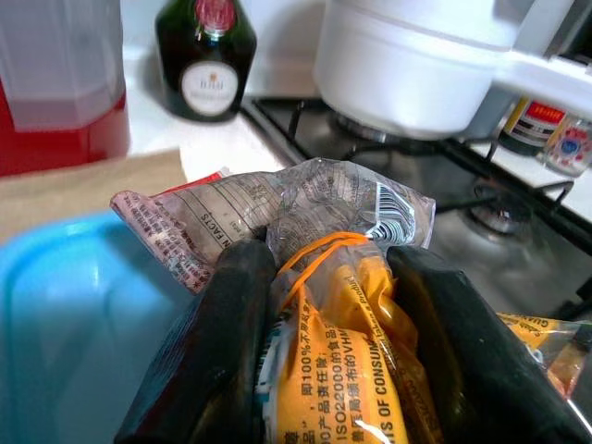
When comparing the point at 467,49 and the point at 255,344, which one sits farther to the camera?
the point at 467,49

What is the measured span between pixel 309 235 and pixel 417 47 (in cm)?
27.7

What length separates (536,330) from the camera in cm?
8.2

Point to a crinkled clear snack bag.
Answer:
[323,231]

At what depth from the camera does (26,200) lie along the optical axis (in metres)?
0.231

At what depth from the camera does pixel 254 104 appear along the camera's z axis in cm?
44.2

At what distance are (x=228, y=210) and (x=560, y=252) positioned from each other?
319 mm

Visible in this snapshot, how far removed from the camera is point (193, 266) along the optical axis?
0.105 meters

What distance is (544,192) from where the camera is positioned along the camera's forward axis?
1.316ft

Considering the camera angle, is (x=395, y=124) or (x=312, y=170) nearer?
(x=312, y=170)

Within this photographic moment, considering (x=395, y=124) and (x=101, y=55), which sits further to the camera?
(x=395, y=124)

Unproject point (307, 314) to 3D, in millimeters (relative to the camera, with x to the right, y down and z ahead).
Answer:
(1, 18, 73)

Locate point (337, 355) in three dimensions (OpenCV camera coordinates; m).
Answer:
(0.006, 0.023, 0.066)

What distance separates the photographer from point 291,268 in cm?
9.1

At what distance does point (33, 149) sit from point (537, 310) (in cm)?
35.0

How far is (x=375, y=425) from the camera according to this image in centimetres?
5.8

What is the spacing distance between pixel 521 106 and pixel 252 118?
1.323 feet

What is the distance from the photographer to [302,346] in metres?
0.067
